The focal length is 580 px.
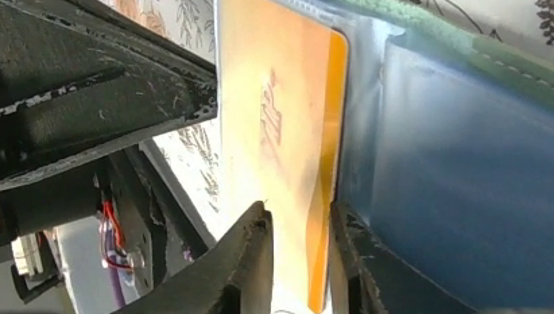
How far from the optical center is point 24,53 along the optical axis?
179 millimetres

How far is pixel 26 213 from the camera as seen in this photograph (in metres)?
0.363

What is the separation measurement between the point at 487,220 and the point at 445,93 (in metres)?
0.024

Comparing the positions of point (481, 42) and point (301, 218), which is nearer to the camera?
point (481, 42)

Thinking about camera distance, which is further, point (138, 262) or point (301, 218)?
point (138, 262)

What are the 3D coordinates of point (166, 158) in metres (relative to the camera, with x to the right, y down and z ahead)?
(-0.055, 0.001, 0.294)

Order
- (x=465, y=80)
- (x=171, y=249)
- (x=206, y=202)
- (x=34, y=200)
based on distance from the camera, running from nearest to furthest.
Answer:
(x=465, y=80), (x=206, y=202), (x=171, y=249), (x=34, y=200)

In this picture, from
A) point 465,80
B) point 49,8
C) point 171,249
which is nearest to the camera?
point 465,80

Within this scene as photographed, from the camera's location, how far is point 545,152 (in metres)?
0.088

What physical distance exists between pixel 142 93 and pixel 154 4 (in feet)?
0.266

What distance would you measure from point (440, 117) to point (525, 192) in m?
0.021

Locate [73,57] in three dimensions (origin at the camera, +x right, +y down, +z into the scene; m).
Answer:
(-0.062, -0.031, 0.180)

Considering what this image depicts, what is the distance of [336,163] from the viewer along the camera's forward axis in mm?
141

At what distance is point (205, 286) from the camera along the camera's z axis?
0.091m

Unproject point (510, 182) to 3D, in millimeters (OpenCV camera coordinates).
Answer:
(39, 4, 95)

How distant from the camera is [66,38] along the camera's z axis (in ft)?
0.583

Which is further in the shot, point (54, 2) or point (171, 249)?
point (171, 249)

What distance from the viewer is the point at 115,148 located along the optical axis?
192 millimetres

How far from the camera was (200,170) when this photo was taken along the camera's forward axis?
0.255 m

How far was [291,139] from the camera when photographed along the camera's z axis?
153 mm

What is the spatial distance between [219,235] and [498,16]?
0.578ft
